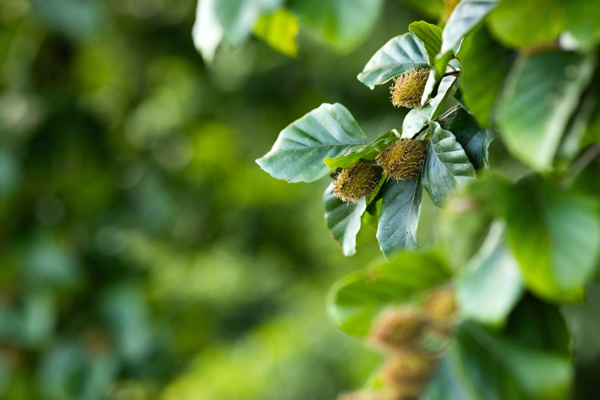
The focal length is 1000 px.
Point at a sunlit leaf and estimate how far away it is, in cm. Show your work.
Position in the image: (312, 144)
Endpoints: (267, 172), (352, 118)
Size in pixels = √((352 - 267)² + (172 - 118)²) = 101 px
Real size ≈ 4.6 cm
Distance = focal length · real size / size in pixels = 1000 · 4.6 / 101 = 45.5 cm
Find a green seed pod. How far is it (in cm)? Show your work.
Position in the image: (403, 159)
Endpoints: (383, 167), (426, 148)
Size in pixels = √((426 - 383)² + (167 - 148)²) = 47 px
Real size ≈ 2.1 cm
Distance = focal length · real size / size in pixels = 1000 · 2.1 / 47 = 44.7 cm
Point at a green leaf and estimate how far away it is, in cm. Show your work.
Position in the image: (382, 289)
Endpoints: (330, 316), (439, 260)
Size in pixels = √((439 - 330)² + (316 - 260)²) = 123 px
Real size ≈ 5.0 cm
Distance = focal length · real size / size in pixels = 1000 · 5.0 / 123 = 40.7 cm
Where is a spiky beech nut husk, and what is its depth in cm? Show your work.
Position in the image: (398, 329)
Endpoints: (368, 339), (425, 319)
Size in pixels = √((425 - 368)² + (339 - 319)²) = 60 px
Real size ≈ 2.5 cm
Distance = focal length · real size / size in pixels = 1000 · 2.5 / 60 = 41.7 cm
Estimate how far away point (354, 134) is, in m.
0.461
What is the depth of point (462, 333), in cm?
36.6
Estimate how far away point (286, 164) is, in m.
0.460
